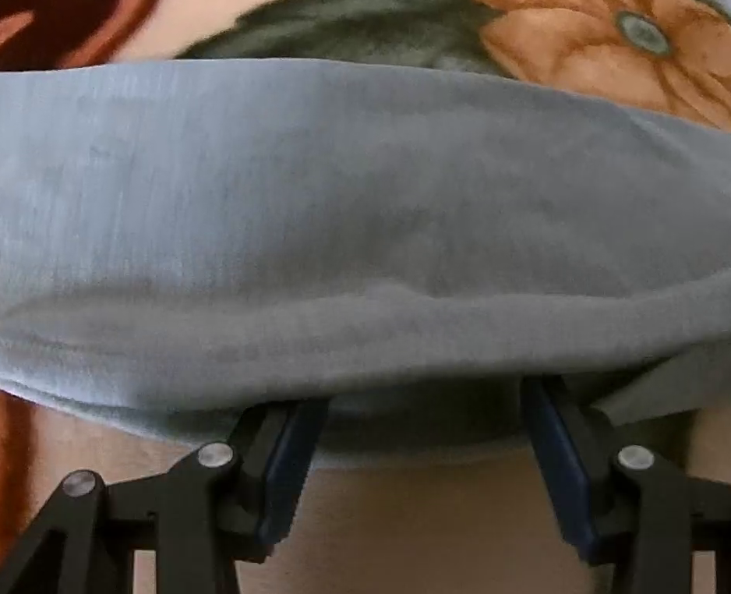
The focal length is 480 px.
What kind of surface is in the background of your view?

It is a peach-coloured surface, apparently fabric, with a large floral pattern.

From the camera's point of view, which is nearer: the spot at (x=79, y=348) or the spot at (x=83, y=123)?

The spot at (x=79, y=348).

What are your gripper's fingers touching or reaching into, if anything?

The folded grey cloth

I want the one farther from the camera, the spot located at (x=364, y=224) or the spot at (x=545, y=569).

The spot located at (x=364, y=224).

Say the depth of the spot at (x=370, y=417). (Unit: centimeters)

Approximately 12.1 centimetres.

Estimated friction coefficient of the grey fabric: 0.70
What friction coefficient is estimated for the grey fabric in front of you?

The grey fabric's estimated friction coefficient is 0.70.

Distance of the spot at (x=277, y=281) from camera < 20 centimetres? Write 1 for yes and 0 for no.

1

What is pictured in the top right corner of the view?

It is a large orange flower printed on the surface underneath.

